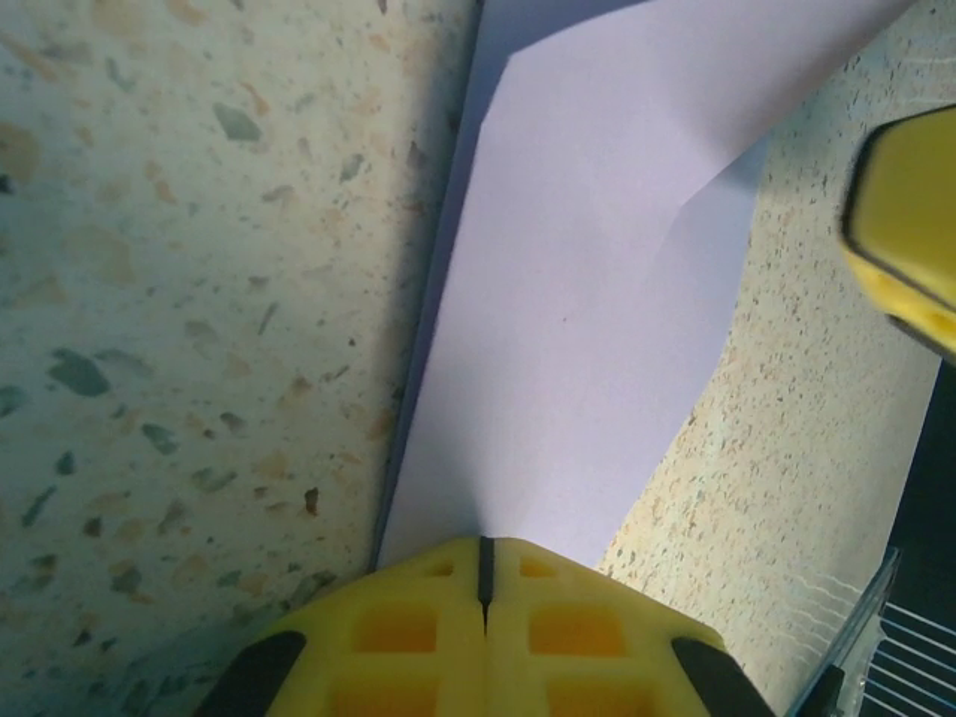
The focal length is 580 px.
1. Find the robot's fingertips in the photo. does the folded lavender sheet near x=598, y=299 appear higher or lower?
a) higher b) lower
a)
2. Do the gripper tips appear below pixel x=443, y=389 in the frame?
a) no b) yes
b)
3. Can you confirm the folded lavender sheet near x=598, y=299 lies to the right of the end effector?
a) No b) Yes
b)
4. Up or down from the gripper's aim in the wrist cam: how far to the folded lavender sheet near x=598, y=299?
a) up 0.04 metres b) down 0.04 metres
a)
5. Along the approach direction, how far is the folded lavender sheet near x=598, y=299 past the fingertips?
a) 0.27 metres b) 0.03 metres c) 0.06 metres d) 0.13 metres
b)
